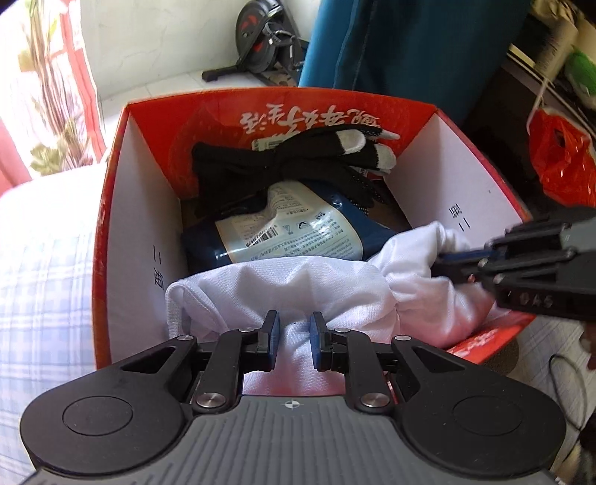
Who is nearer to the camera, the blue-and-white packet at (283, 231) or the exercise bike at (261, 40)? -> blue-and-white packet
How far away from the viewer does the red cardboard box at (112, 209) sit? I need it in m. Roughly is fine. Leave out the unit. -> 0.12
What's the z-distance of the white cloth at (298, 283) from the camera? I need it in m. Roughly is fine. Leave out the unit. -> 0.16
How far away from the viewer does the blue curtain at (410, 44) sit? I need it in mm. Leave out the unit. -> 273
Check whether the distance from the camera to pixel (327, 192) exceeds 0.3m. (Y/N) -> N
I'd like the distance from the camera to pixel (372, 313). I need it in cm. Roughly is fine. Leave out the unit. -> 15
